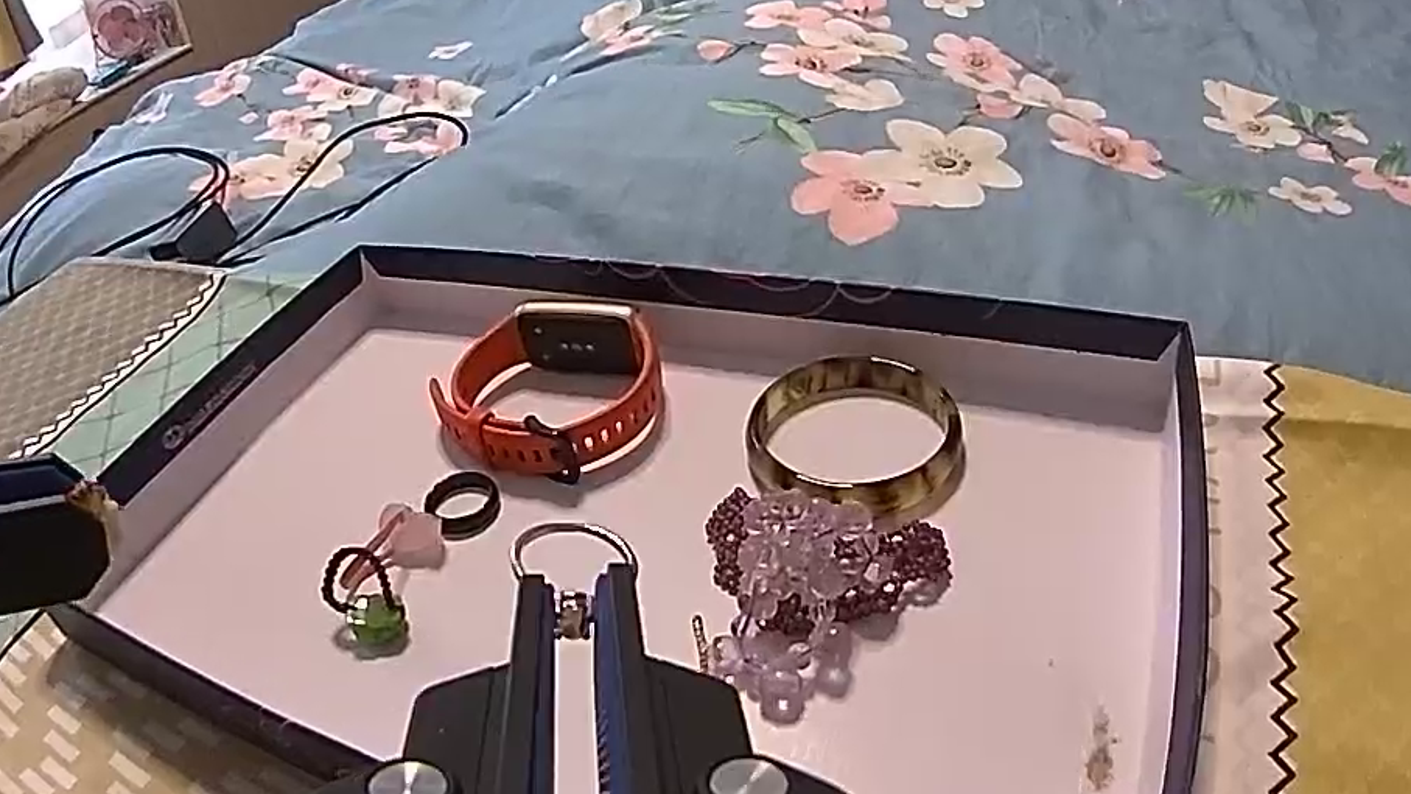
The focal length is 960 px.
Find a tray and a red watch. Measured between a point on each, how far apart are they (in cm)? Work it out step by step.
Tray: pixel (1039, 699), depth ≈ 18.7 cm
Red watch: pixel (546, 333), depth ≈ 31.7 cm
Gap across the image ≈ 14.1 cm
Depth gap = 31.7 - 18.7 = 13.0 cm
Distance = √(gap across the image² + depth gap²) = √(14.1² + 13.0²) = 19.2 cm
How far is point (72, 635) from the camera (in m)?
0.26
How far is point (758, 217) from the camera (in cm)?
50.9
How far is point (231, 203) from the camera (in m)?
0.81
